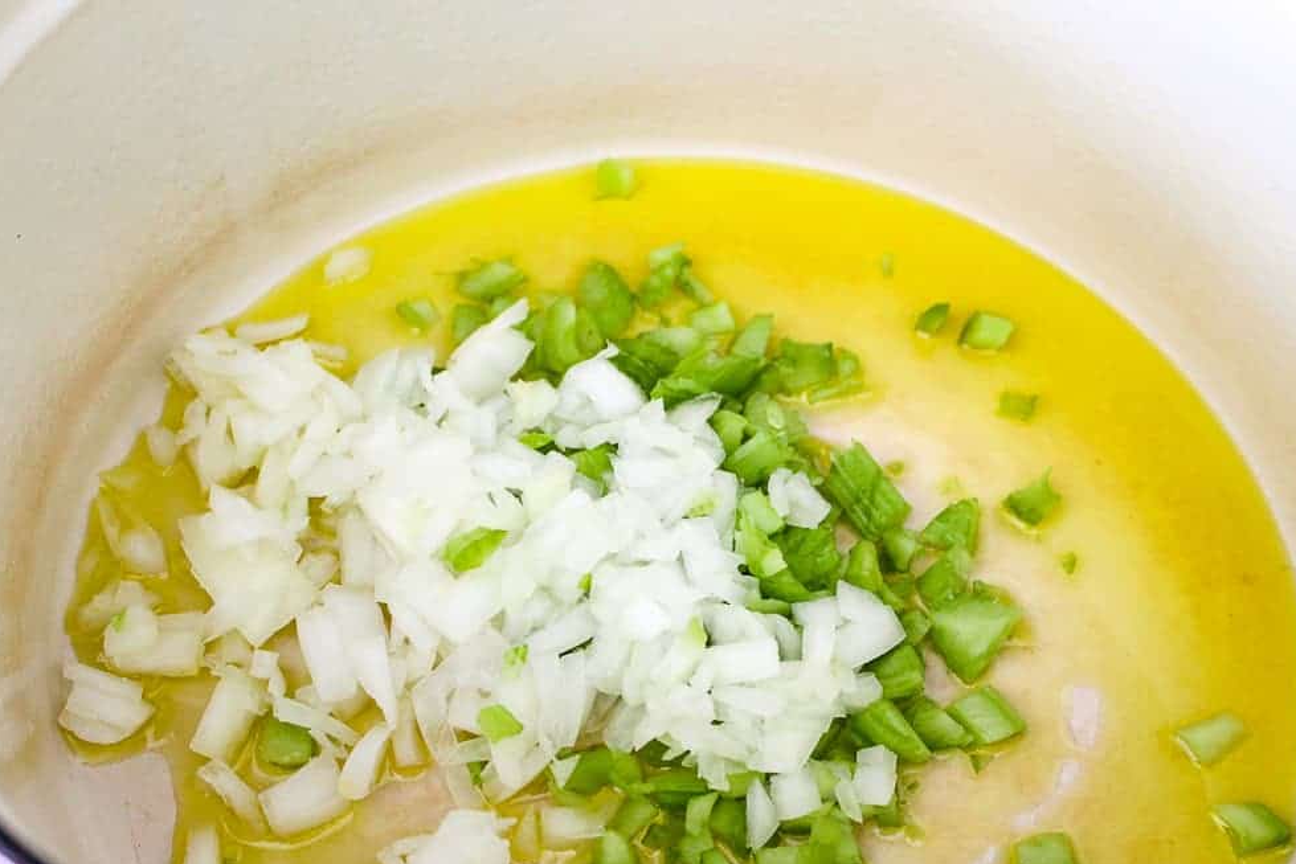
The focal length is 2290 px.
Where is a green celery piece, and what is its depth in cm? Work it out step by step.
Pixel: (708, 376)
Opposite edges: (654, 388), (761, 364)
Size in pixels = sqrt((761 - 654)^2 + (388 - 364)^2) = 110 px
Actual size ≈ 1.8 cm
Distance from the camera = focal length * actual size / size in pixels = 2290 * 1.8 / 110 = 37.5 cm
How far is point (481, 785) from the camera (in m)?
0.349
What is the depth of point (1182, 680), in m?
0.368
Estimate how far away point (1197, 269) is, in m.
0.405
